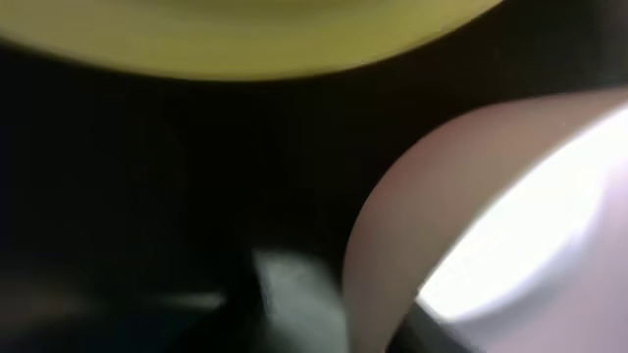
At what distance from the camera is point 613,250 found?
0.366 ft

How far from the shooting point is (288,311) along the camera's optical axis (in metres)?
0.102

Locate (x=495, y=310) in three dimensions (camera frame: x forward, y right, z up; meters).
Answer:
(0.114, 0.064, -0.048)

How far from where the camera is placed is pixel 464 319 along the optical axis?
113 mm

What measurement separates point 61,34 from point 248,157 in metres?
0.045

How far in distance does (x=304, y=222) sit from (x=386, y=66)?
4.7 centimetres

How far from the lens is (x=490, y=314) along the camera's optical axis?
0.114m

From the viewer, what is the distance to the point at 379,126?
0.278 feet

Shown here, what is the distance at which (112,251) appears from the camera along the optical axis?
0.267 ft

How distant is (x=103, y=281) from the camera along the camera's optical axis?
84 mm

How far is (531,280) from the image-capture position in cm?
11.3

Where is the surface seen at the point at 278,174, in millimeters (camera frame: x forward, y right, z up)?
(84, -10, 1)

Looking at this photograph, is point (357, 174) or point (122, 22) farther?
point (357, 174)

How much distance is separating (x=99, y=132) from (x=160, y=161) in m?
0.014

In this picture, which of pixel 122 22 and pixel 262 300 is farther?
pixel 262 300
